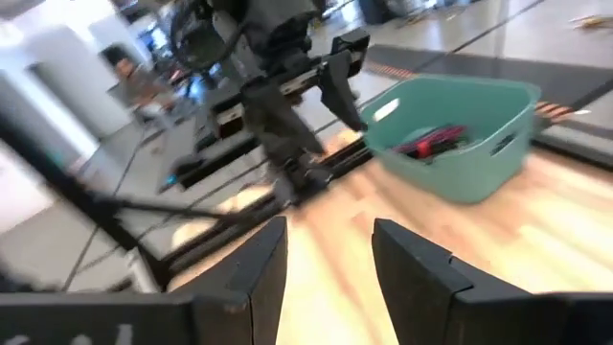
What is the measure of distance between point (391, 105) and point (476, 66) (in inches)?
97.00

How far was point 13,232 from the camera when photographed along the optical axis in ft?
14.53

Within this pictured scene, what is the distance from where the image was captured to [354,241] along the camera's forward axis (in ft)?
1.73

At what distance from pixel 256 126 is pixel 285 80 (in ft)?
0.17

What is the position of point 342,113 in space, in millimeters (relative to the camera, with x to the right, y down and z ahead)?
(37, -59, 301)

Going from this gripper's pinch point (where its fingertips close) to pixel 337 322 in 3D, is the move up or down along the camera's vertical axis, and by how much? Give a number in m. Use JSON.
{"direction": "down", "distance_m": 0.186}

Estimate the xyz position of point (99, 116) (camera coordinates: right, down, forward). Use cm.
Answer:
(-359.0, -101.2, 539.5)

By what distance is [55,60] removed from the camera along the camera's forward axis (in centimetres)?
488.9

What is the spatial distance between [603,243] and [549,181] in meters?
0.12

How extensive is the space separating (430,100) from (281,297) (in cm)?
63.6

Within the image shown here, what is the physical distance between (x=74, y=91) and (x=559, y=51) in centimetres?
641.6

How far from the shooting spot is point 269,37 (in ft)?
0.91

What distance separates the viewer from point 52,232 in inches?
146.51

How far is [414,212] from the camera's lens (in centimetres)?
52.1

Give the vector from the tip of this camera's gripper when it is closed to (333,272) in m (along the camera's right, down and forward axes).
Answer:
(0.037, 0.138, 0.387)

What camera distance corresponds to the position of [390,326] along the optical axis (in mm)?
392

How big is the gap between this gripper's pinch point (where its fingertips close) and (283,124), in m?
0.18

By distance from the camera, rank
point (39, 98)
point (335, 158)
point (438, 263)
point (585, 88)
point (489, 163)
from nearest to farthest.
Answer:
point (438, 263), point (489, 163), point (335, 158), point (585, 88), point (39, 98)

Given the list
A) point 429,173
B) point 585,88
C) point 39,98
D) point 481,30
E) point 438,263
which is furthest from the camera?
point 39,98

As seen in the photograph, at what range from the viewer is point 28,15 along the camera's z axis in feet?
15.04

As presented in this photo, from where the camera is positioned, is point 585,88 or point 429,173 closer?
point 429,173

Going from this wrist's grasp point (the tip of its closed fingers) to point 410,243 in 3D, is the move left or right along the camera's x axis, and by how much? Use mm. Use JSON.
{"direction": "right", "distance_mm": 18}

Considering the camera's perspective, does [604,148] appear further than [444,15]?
No

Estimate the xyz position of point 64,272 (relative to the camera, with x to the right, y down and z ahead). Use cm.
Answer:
(-215.5, 88.4, 276.7)

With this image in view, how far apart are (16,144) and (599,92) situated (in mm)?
2512

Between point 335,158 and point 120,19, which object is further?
point 120,19

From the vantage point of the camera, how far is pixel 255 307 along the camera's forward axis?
62mm
